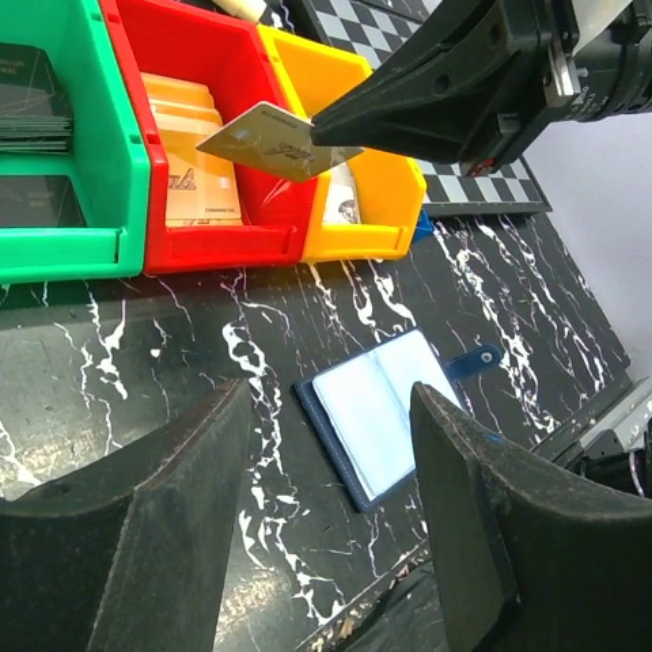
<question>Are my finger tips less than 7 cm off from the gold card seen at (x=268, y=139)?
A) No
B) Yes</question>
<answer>A</answer>
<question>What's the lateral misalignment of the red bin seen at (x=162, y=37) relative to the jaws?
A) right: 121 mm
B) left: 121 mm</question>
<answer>B</answer>
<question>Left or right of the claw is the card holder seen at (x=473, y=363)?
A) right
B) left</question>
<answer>A</answer>
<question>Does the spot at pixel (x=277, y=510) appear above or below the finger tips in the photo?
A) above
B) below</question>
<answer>B</answer>
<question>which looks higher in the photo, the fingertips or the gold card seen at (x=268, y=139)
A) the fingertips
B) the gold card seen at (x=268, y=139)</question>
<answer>B</answer>
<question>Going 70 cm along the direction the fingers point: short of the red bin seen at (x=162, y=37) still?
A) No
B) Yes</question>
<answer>A</answer>
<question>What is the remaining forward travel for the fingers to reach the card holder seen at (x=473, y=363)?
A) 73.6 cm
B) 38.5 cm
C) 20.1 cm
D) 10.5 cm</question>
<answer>C</answer>
